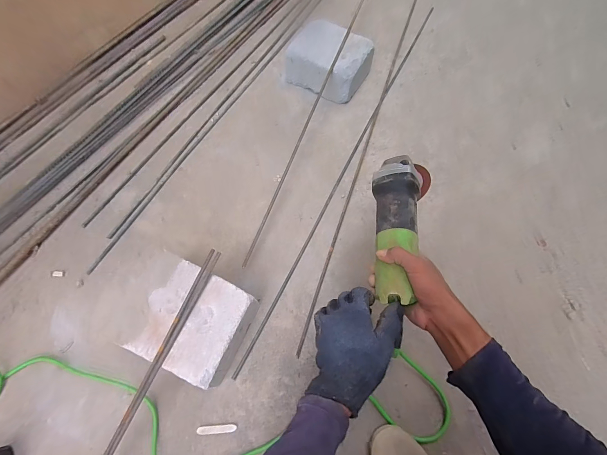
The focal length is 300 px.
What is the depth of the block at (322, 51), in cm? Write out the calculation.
Opposite edges: (289, 44), (365, 77)
Actual span ≈ 23.2 cm
Span in pixels = √((365 - 289)² + (77 - 44)²) = 83 px
Depth = focal length · actual span / span in pixels = 300 · 23.2 / 83 = 83.9 cm
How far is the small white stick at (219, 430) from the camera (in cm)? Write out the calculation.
Opposite edges: (196, 431), (237, 428)
Actual span ≈ 7.0 cm
Span in pixels = √((237 - 196)² + (431 - 428)²) = 41 px
Depth = focal length · actual span / span in pixels = 300 · 7.0 / 41 = 51.2 cm
